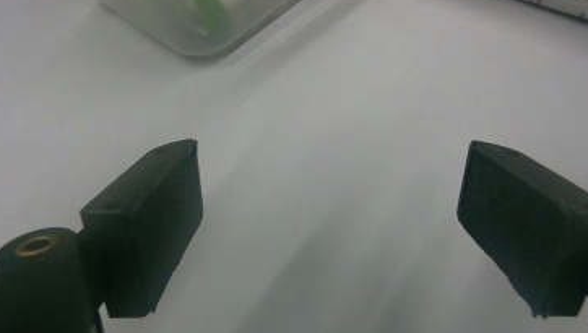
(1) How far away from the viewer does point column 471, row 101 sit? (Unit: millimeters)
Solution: Maybe 163 mm.
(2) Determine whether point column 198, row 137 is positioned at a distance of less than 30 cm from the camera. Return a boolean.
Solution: True
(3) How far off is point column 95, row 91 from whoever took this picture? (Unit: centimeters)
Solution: It's about 19.9 cm away.
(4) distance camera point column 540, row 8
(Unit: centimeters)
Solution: 19.3 cm.
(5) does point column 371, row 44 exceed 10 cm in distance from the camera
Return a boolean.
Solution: True
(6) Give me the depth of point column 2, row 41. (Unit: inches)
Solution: That's 9.4 in.
